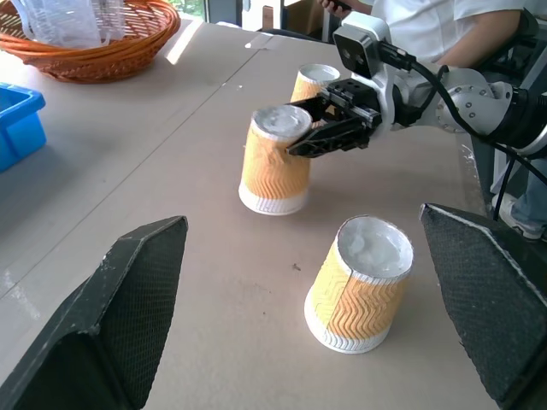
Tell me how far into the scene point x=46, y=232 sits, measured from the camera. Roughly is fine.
The camera is 30 centimeters from point x=46, y=232.

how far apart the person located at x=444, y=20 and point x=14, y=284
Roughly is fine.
Approximately 105 centimeters.

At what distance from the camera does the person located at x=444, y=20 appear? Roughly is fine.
I'd estimate 88 centimeters.

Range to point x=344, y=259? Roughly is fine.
It's roughly 21 centimeters from the lens.

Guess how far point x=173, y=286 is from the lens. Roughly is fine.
Looks like 9 centimeters.

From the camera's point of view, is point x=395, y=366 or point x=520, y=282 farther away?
Point x=395, y=366 sits farther back.

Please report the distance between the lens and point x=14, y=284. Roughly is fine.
Its depth is about 26 centimeters.

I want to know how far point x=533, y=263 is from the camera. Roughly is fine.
Point x=533, y=263 sits about 6 centimeters away.

